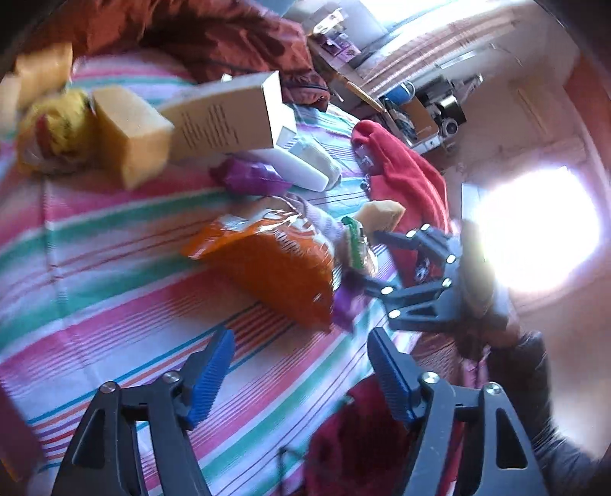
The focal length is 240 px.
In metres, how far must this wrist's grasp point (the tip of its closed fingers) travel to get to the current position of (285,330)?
0.065

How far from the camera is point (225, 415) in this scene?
131mm

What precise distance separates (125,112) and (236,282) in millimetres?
145

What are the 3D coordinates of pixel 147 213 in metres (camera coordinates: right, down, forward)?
(-0.110, -0.038, 0.141)

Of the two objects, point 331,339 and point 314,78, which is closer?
point 331,339

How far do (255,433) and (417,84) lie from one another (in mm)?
2530

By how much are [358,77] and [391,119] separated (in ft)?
1.560

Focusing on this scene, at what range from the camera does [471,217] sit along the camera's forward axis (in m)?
0.131

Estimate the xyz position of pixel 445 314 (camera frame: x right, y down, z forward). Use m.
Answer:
(0.124, 0.041, 0.169)

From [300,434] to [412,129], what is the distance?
2.059m

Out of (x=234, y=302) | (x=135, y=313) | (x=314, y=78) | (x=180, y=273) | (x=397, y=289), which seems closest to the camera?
(x=135, y=313)

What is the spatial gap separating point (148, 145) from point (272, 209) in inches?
3.85

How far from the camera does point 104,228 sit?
11.5 cm

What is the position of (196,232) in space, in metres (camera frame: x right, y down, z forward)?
(-0.079, -0.026, 0.165)

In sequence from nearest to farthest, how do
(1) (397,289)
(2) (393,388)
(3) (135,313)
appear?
(2) (393,388), (3) (135,313), (1) (397,289)

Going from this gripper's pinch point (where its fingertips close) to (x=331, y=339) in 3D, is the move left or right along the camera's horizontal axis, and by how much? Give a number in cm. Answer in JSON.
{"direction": "right", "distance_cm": 3.1}

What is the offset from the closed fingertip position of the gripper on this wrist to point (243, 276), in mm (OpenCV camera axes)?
(-38, -28, 28)

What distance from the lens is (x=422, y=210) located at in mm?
381

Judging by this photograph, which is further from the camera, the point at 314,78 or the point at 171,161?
the point at 314,78

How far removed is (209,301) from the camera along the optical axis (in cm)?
15.5

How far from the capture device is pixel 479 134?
1.784m

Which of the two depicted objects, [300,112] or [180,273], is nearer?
[180,273]

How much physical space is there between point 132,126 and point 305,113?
13.88 inches

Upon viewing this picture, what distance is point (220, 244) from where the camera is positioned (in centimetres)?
13.8

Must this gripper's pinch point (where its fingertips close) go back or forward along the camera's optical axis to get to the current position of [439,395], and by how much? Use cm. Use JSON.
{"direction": "back", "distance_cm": 6.8}

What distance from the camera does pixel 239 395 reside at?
0.472 ft

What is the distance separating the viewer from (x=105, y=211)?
11.7cm
